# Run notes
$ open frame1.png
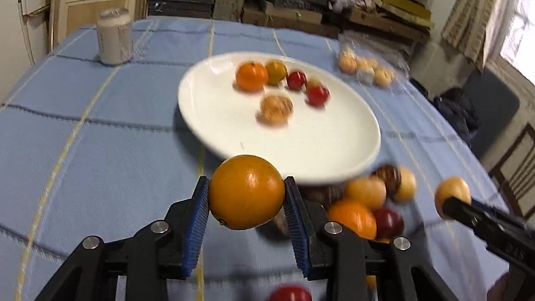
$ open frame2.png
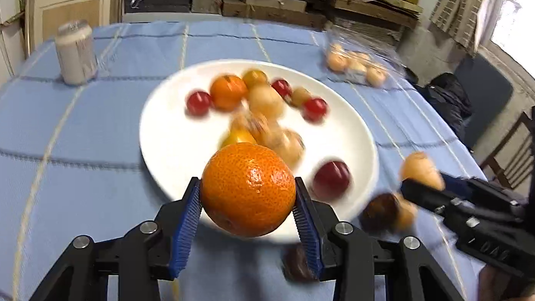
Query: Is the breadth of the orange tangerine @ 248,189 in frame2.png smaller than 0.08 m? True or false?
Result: True.
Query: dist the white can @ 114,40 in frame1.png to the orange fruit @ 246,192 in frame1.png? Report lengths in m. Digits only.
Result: 0.352
